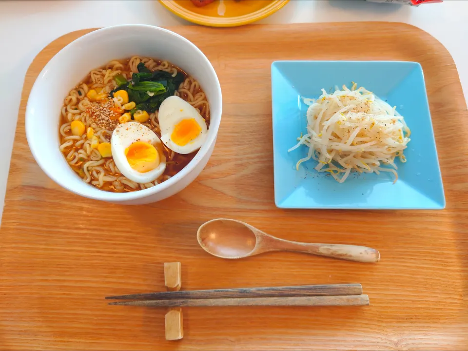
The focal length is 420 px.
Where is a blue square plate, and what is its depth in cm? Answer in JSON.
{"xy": [356, 185], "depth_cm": 39.2}
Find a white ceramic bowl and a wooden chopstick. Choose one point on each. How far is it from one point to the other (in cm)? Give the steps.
White ceramic bowl: at (96, 58), depth ≈ 37.0 cm
Wooden chopstick: at (257, 301), depth ≈ 34.5 cm
Gap in the image plane ≈ 24.8 cm
Depth gap = 37.0 - 34.5 = 2.5 cm
Straight-line distance = √(gap in the image plane² + depth gap²) = √(24.8² + 2.5²) = 24.9 cm
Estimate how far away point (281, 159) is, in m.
0.394
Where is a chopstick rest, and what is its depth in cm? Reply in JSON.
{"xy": [176, 312], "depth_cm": 34.4}
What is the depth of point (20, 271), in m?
0.365
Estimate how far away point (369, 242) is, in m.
0.372
